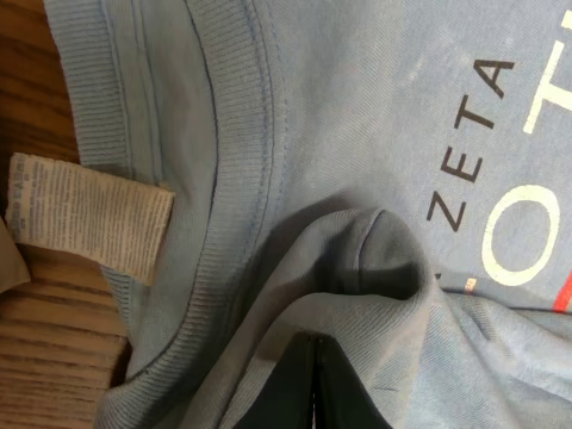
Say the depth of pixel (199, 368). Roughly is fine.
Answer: 123 mm
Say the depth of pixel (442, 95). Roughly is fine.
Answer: 125 mm
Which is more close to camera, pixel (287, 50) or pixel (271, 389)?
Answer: pixel (271, 389)
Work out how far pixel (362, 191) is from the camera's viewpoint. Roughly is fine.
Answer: 129 mm
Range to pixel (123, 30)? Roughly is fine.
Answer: 111 mm
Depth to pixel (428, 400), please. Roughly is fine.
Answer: 141 mm
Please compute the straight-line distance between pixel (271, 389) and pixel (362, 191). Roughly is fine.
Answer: 79 mm
